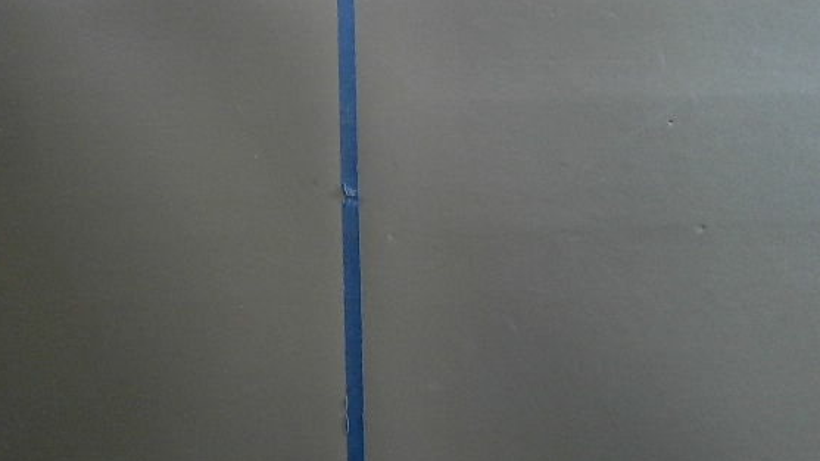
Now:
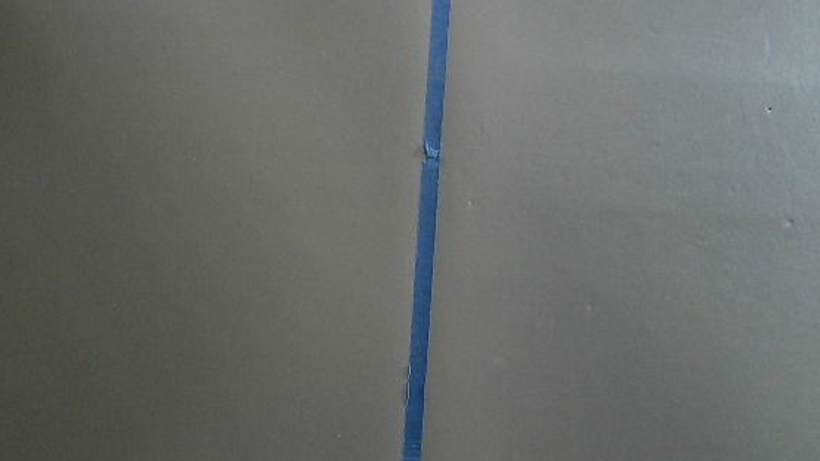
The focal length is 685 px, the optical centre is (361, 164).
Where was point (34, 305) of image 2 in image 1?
out of view
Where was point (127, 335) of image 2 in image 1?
[73, 392]
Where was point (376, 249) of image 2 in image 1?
[304, 289]
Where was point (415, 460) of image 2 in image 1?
out of view
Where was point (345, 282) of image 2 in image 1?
[277, 323]
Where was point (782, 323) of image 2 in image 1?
[704, 325]
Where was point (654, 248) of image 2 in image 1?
[572, 264]
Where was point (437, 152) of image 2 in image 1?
[355, 191]
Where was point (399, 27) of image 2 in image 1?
[309, 77]
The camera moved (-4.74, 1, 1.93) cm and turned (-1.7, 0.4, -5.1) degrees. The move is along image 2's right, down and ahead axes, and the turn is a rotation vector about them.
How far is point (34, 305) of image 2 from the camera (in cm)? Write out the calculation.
In image 1: out of view, so can't triangulate
Estimated depth: about 34.8 cm
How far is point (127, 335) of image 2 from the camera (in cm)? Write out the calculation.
In image 1: (73, 392)
Lens distortion: small
Corrected for the turn = (73, 392) rotated by (1.7, -0.4, 5.1) degrees = (52, 344)
Disparity in x = 52 - 127 = -75 px
Pixels from centre = 52 - 361 = -309 px
Depth = (focal length * move right - pixels from centre * move ahead) / disparity = (685 * (-4.74) - (-309) * 1.93) / (-75) = (-3246.9 - (-596.37)) / (-75) = -2650.53 / (-75) = 35.3 cm
